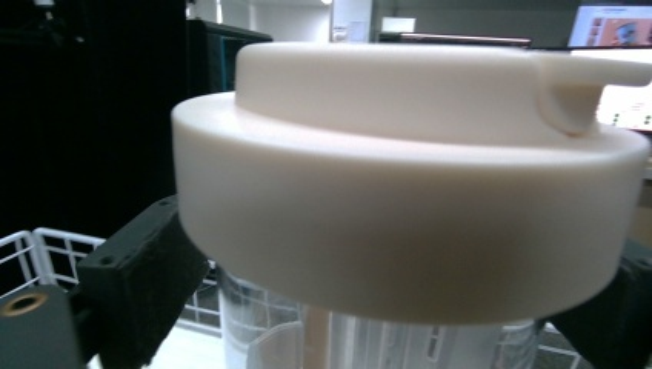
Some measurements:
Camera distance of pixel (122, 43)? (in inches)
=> 43.9
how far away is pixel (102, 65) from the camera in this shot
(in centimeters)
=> 109.8
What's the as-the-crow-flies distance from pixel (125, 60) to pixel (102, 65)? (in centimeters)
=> 7.1
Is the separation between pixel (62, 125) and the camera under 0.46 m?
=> no
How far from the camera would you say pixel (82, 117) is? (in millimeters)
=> 1111
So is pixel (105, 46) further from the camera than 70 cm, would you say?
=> yes
